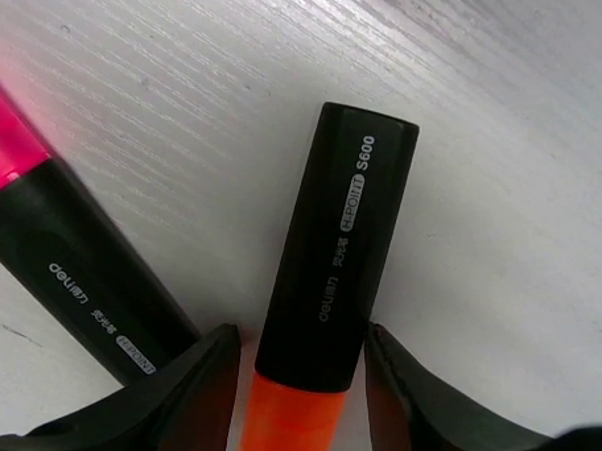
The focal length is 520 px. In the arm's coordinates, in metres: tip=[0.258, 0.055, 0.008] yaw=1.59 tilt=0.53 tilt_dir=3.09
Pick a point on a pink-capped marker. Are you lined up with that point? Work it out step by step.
Pink-capped marker: pixel (45, 244)
Spot straight below the gripper: (300, 335)
Error right in the image: about -0.060 m
Error up in the image: about 0.032 m
Image right, in the arm's axes = (cos(yaw), sin(yaw)) = (cos(1.59), sin(1.59)) = (-0.019, 1.000)
Image up, in the arm's axes = (-sin(yaw), cos(yaw)) = (-1.000, -0.019)
Move = error right * image right + error up * image up = -0.060 * (-0.019, 1.000) + 0.032 * (-1.000, -0.019) = (-0.031, -0.061) m
Target = tip + move = (0.258, 0.055) + (-0.031, -0.061) = (0.227, -0.006) m
Distance to move = sqrt((-0.031)^2 + (-0.061)^2) = 0.068 m
Lined up (within 0.02 m)? 0.068 >= 0.02, so no
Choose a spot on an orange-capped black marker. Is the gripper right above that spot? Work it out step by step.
Orange-capped black marker: pixel (334, 257)
Spot straight below the gripper: (300, 335)
Error right in the image: about 0.009 m
Error up in the image: about 0.028 m
Image right, in the arm's axes = (cos(yaw), sin(yaw)) = (cos(1.59), sin(1.59)) = (-0.019, 1.000)
Image up, in the arm's axes = (-sin(yaw), cos(yaw)) = (-1.000, -0.019)
Move = error right * image right + error up * image up = 0.009 * (-0.019, 1.000) + 0.028 * (-1.000, -0.019) = (-0.028, 0.008) m
Target = tip + move = (0.258, 0.055) + (-0.028, 0.008) = (0.230, 0.063) m
Distance to move = sqrt((-0.028)^2 + 0.008^2) = 0.029 m
Lined up (within 0.02 m)? 0.029 >= 0.02, so no
